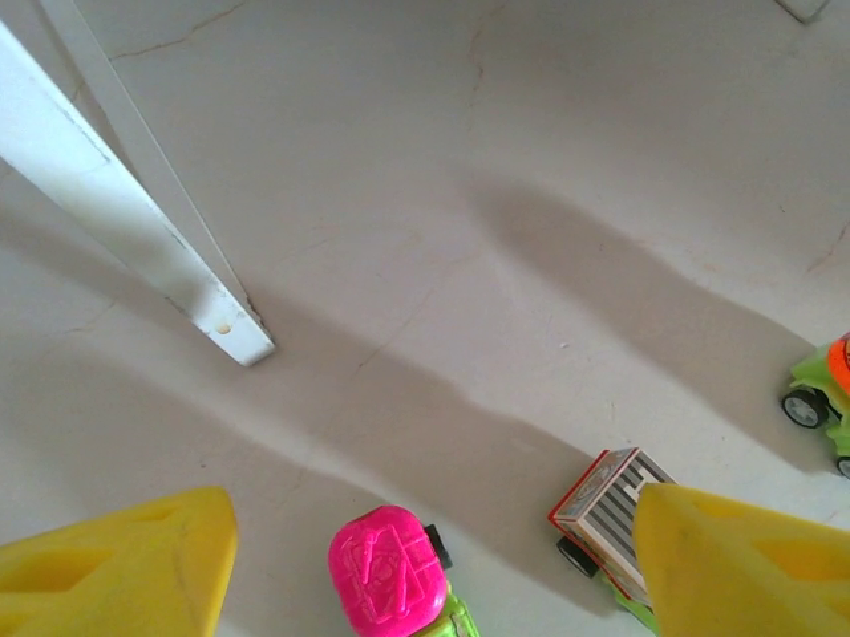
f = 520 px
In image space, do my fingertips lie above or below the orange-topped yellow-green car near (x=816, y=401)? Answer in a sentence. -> In the frame, the fingertips are below the orange-topped yellow-green car near (x=816, y=401).
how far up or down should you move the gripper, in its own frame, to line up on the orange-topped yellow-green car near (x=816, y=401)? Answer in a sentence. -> It's 0.9 inches down.
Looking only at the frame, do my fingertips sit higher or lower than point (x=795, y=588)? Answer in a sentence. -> In the frame, the fingertips appear higher than point (x=795, y=588).
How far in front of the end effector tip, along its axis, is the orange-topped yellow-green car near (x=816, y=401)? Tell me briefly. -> 2.7 inches or so.
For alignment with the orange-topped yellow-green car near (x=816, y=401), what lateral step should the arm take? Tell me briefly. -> 4.8 inches right, roughly.
